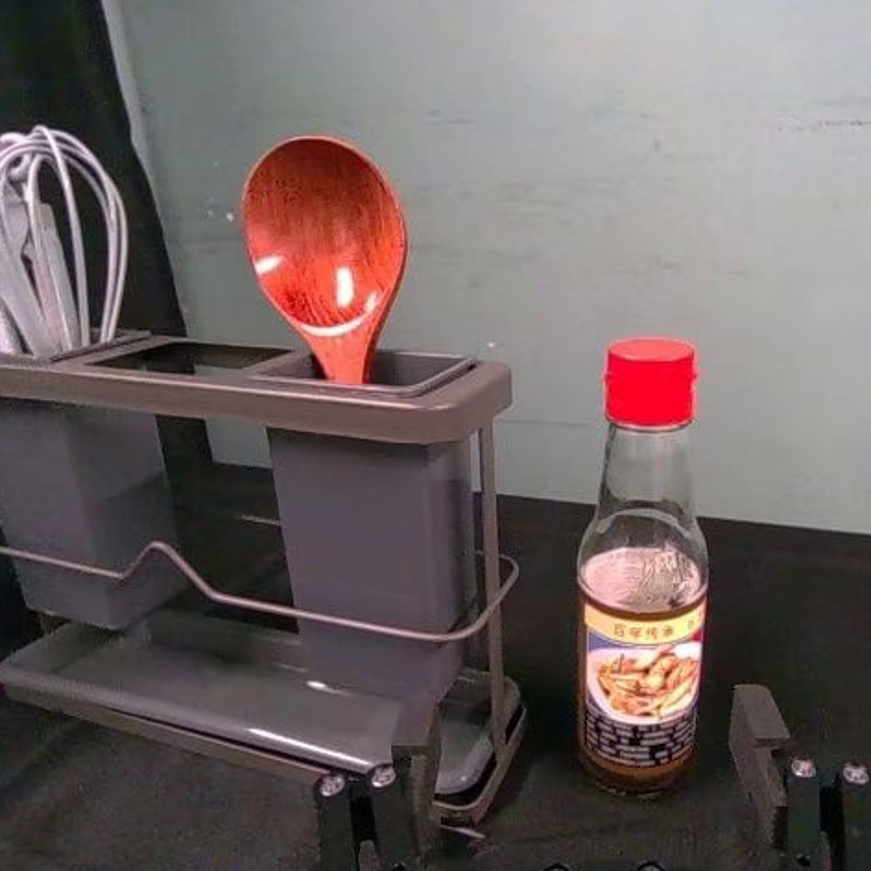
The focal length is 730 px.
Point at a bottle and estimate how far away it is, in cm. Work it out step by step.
Pixel: (641, 554)
Edge pixels: (578, 566), (707, 566)
Apparent span = 707 − 578 = 129 px
Actual span ≈ 4.5 cm
Distance = focal length × actual span / apparent span = 730 × 4.5 / 129 = 25.5 cm
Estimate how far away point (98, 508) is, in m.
0.291
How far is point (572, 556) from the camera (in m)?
0.455
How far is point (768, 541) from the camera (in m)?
0.467
